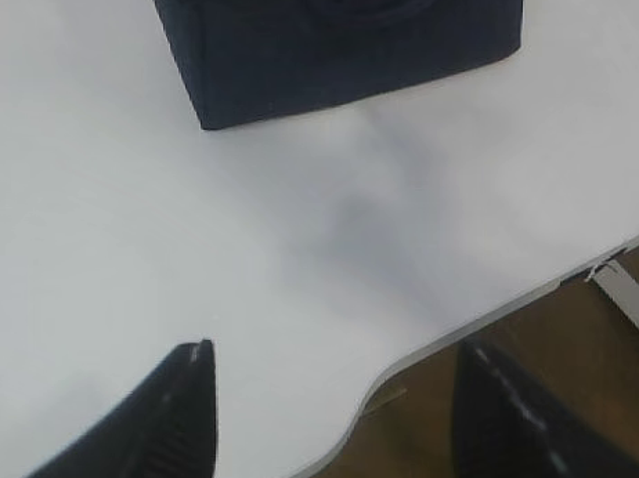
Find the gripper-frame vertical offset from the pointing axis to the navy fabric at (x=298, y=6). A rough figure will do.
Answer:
Up by 5 cm.
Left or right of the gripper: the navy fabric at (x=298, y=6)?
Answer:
Left.
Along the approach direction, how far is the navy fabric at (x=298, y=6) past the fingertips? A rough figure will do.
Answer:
31 cm.
